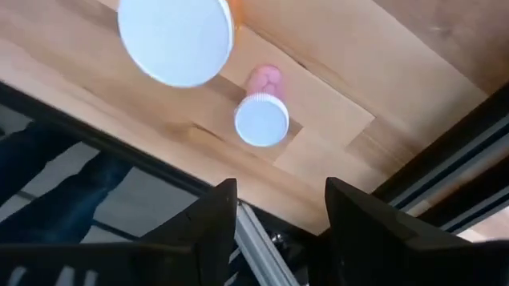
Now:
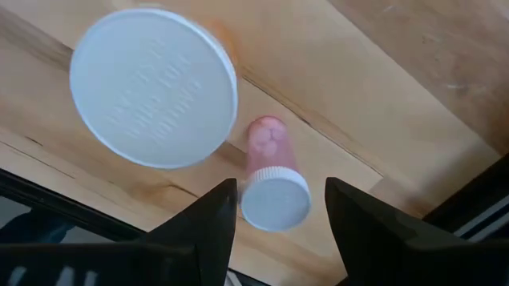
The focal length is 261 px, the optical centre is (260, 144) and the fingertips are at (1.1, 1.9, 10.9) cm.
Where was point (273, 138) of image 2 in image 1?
[270, 82]
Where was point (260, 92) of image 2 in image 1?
[263, 41]
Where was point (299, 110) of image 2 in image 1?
[297, 55]
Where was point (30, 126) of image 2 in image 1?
[85, 77]
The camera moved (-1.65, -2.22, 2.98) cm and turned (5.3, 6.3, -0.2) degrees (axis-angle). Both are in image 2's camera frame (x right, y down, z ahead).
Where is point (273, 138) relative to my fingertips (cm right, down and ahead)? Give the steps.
In image 1: (270, 82)
Lens distortion: small
Corrected for the turn = (270, 82) rotated by (-5.3, -6.3, 0.2) degrees = (241, 107)
Disparity in x = 241 - 273 = -32 px
Pixels from centre = 241 - 260 = -19 px
Depth = (focal length × move right - pixels from centre × move ahead) / disparity = (261 × (-1.65) - (-19) × 2.98) / (-32) = (-430.65 - (-56.62)) / (-32) = -374.03 / (-32) = 11.7 cm
Right of the camera = (x - centre x) × depth / focal length = (273 - 260) × 11.7 / 261 = 0.6 cm
Down from the camera = (y - centre y) × depth / focal length = (138 - 144) × 11.7 / 261 = -0.3 cm
From the fingertips = (right, down, depth) - fingertips = (0.6, -0.3, 11.7) - (1.1, 1.9, 10.9) = (-0.5, -2.2, 0.8) cm
Would the fingertips close on that exact spot? maybe
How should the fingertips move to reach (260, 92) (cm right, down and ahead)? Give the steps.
In image 1: (263, 41)
Lens distortion: small
Corrected for the turn = (263, 41) rotated by (-5.3, -6.3, 0.2) degrees = (235, 68)
Disparity in x = 235 - 260 = -25 px
Pixels from centre = 235 - 260 = -25 px
Depth = (focal length × move right - pixels from centre × move ahead) / disparity = (261 × (-1.65) - (-25) × 2.98) / (-25) = (-430.65 - (-74.5)) / (-25) = -356.15 / (-25) = 14.2 cm
Right of the camera = (x - centre x) × depth / focal length = (260 - 260) × 14.2 / 261 = 0.0 cm
Down from the camera = (y - centre y) × depth / focal length = (92 - 144) × 14.2 / 261 = -2.8 cm
From the fingertips = (right, down, depth) - fingertips = (0.0, -2.8, 14.2) - (1.1, 1.9, 10.9) = (-1.1, -4.7, 3.3) cm
Would the fingertips close on that exact spot? no
